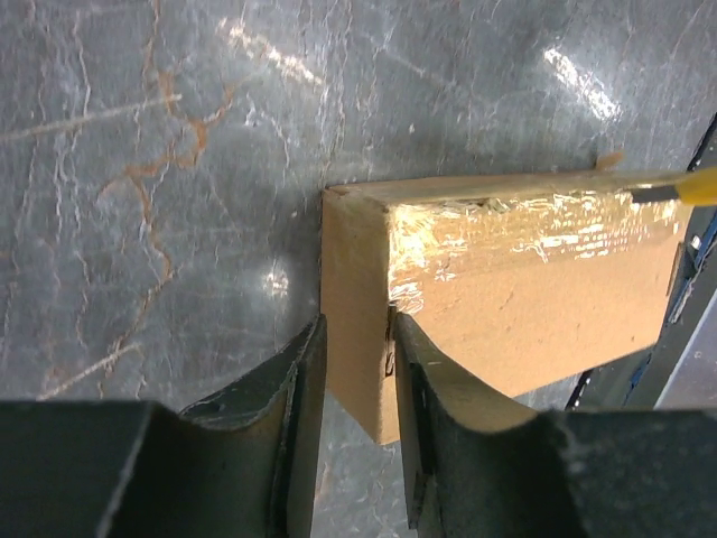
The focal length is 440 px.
Am I right that the spot at (425,59) is closer to the camera than the spot at (335,474), or not?
Yes
How far does the spot at (344,62) lie from the point of view of this shot? Answer in a sentence.
It's about 166 mm away.
How far from the camera would you say the spot at (368,158) is? Tell me briefly.
183 mm.
Need depth of the spot at (437,33) from the camera. Tell me briefly.
Around 181 mm.
